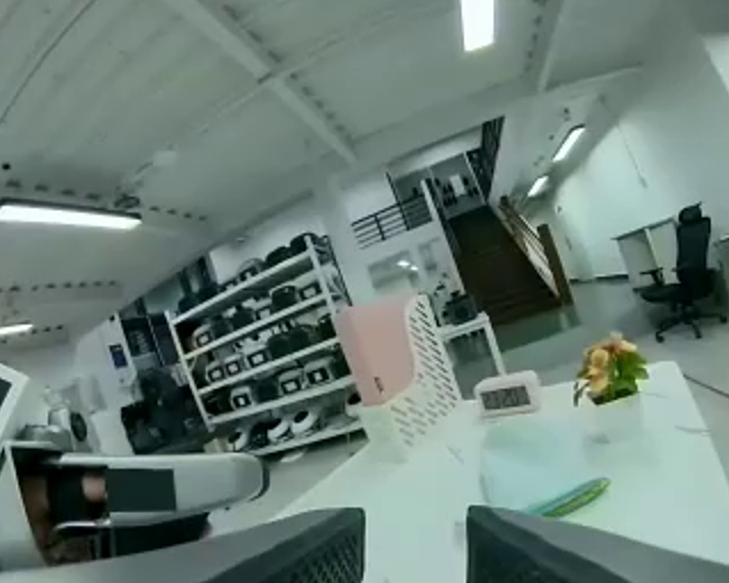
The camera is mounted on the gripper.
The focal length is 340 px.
Check which of the spot at pixel 124,524 and the spot at pixel 670,348 is farther from the camera.
spot at pixel 670,348
Which is closer: the spot at pixel 396,280, the spot at pixel 442,46?
spot at pixel 442,46
Could you estimate how far the spot at pixel 190,147 is from the camera? Give it in feet.
8.7
How far from the camera would you say the spot at pixel 108,238 is? Give it in feet.
10.9
Tell me the distance from the camera to the spot at pixel 478,60. Give it in feet.
8.6
